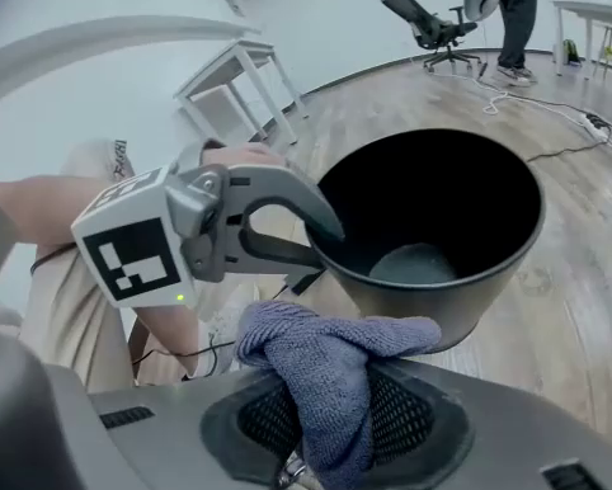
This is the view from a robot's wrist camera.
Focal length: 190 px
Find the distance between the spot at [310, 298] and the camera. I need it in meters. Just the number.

0.440

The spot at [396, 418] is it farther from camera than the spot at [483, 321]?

nope

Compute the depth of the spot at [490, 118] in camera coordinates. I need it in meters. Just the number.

0.519

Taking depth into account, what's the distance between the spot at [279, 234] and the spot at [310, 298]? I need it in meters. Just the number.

0.312

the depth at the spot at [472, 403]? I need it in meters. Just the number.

0.037

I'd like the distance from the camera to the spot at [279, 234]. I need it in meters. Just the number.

0.684

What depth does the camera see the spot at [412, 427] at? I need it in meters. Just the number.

0.049

